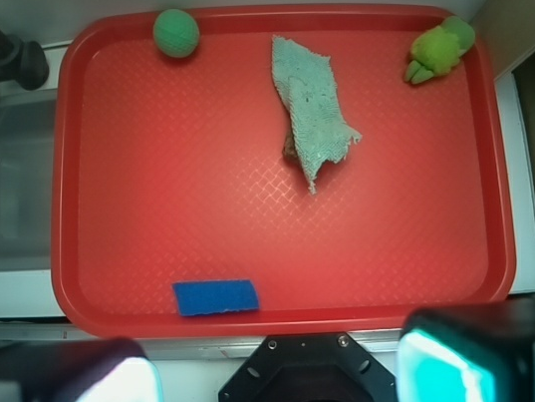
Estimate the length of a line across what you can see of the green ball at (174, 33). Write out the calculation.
Real size ~ 4.1 cm
Edge pixels: (153, 33), (199, 33)
Size in pixels = 199 - 153 = 46 px
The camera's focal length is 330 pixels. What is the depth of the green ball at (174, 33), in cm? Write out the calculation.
Depth = focal length * real size / size in pixels = 330 * 4.1 / 46 = 29.4 cm
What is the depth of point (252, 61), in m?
0.304
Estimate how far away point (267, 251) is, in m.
0.289
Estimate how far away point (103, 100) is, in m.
0.298
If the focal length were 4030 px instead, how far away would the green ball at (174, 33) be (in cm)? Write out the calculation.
Depth = focal length * real size / size in pixels = 4030 * 4.1 / 46 = 359.2 cm
